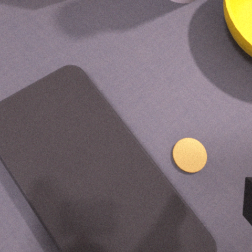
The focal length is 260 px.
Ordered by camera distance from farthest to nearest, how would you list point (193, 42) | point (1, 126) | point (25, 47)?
1. point (193, 42)
2. point (25, 47)
3. point (1, 126)

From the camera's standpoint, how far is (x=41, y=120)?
0.507ft

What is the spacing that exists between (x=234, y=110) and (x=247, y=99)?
0.051ft

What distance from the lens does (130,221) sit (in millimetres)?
143

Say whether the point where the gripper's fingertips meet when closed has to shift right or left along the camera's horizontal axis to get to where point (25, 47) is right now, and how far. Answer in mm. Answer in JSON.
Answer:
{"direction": "left", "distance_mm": 66}

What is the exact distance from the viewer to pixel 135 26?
19.6 centimetres

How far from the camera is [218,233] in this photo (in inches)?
6.12

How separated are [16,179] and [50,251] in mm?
43

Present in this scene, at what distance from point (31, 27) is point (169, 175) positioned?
0.463 feet

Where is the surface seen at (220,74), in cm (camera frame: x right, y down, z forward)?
(7.0, -3.8, 19.2)

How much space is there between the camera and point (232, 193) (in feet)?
0.539

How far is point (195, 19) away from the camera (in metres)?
0.206

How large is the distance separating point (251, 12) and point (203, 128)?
11.2 centimetres

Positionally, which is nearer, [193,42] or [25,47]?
[25,47]

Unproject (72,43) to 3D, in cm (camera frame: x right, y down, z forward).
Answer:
(-3.8, -5.9, 18.4)

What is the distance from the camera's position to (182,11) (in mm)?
207

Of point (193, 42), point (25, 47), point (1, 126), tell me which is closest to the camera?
point (1, 126)

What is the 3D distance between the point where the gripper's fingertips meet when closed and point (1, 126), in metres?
0.086

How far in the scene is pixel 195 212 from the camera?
0.517 ft

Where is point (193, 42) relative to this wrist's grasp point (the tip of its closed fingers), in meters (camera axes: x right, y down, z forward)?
(0.055, -0.095, 0.090)

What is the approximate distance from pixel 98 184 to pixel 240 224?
0.091 meters

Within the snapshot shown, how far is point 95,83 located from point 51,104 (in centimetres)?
3.4

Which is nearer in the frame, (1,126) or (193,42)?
(1,126)

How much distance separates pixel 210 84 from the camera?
7.41 inches

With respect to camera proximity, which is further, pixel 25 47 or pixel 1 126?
pixel 25 47

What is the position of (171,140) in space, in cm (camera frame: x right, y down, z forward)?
(3.0, 1.0, 17.0)
